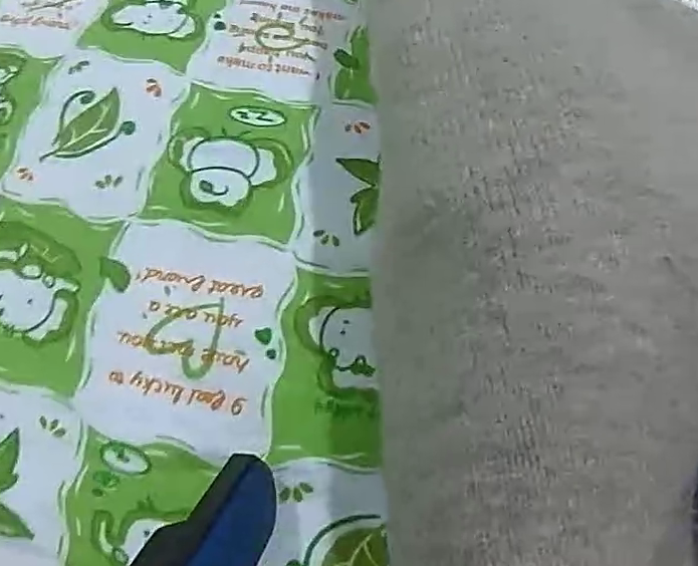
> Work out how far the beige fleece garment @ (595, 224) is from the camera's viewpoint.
9.4 centimetres from the camera.
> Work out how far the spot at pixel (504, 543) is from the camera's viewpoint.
7.5 centimetres from the camera.
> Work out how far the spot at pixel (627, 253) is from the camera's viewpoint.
9.3 centimetres from the camera.
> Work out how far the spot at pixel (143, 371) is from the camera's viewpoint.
12.7 centimetres from the camera.
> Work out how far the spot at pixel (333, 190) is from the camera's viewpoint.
15.5 centimetres from the camera.
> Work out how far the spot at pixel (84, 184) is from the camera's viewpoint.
14.5 centimetres from the camera.
